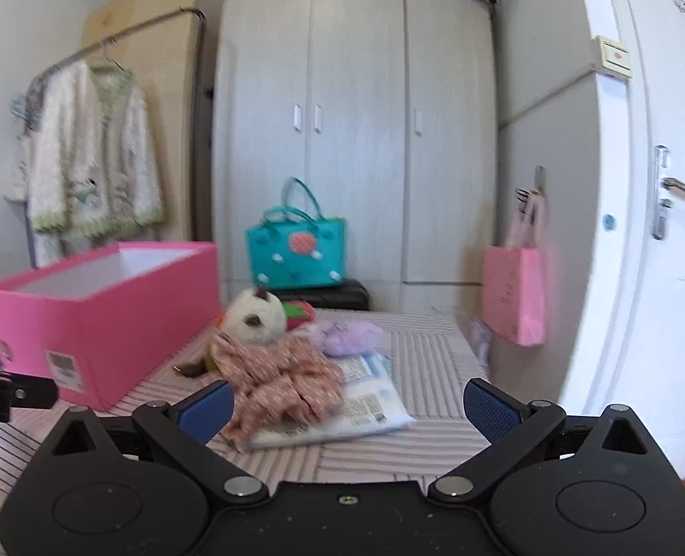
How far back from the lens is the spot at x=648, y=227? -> 58.8 centimetres
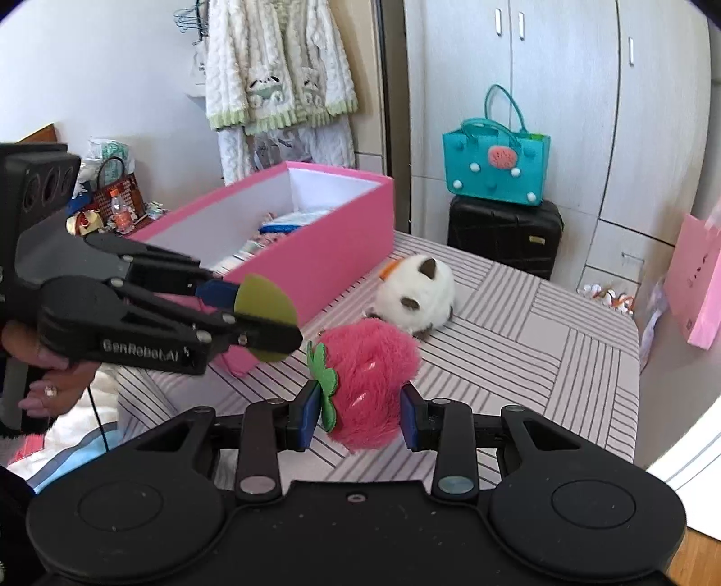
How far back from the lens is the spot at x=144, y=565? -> 3.1 centimetres
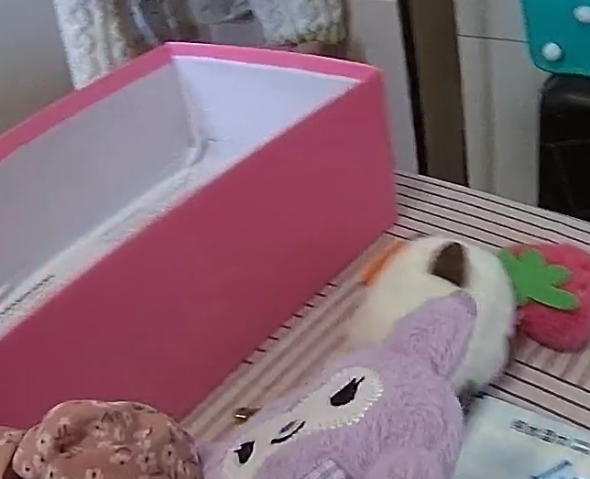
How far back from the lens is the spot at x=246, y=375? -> 37.0 centimetres
